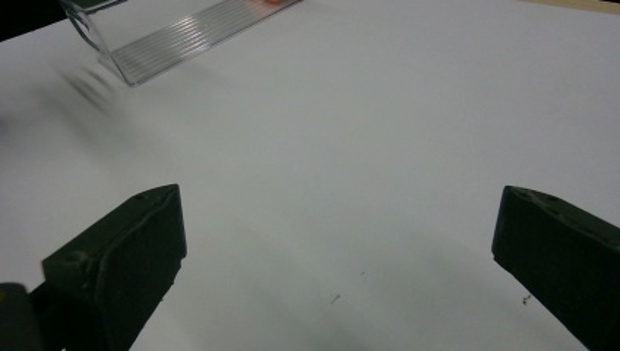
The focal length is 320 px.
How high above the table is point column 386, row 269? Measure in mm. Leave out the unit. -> 0
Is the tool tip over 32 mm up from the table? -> Yes
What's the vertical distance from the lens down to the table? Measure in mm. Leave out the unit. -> 159
